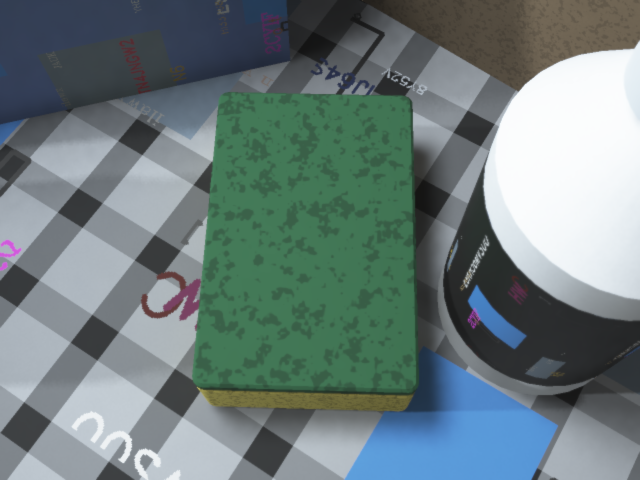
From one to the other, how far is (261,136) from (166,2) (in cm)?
5.9

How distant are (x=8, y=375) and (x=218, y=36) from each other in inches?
5.82

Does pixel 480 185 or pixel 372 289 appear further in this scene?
pixel 372 289

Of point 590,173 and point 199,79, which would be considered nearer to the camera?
point 590,173

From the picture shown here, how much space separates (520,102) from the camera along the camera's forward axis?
18.6cm

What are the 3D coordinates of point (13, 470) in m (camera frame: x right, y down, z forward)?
(-0.104, 0.078, 0.254)

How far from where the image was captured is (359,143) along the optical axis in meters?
0.265

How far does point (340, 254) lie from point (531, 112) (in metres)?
0.089

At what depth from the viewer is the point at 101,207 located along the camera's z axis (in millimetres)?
293

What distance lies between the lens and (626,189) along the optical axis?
0.158 meters

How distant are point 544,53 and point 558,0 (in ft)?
0.090

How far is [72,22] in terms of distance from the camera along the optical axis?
26.6 cm

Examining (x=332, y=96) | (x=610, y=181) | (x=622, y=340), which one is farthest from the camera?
(x=332, y=96)

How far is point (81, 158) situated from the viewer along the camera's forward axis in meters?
0.302

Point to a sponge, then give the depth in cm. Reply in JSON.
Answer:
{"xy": [310, 254], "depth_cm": 24.8}

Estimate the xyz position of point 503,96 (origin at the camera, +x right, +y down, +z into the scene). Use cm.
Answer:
(7.6, -5.9, 31.2)

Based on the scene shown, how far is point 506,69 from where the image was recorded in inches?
12.08

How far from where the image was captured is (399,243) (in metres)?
0.250
